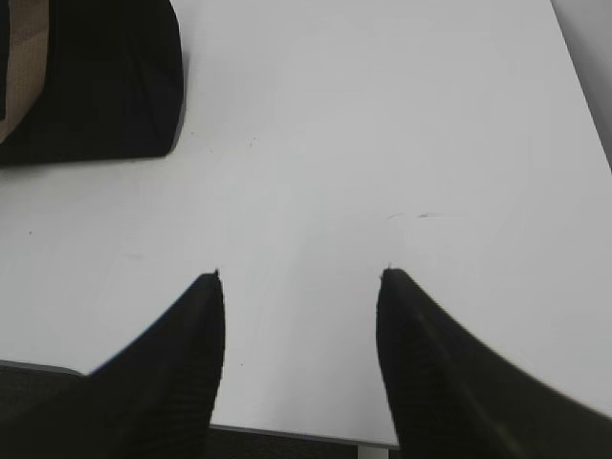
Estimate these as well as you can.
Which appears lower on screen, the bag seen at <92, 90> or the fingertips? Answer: the fingertips
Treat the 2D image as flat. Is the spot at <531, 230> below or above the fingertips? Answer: above
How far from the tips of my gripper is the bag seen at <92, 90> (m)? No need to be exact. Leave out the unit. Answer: 0.32
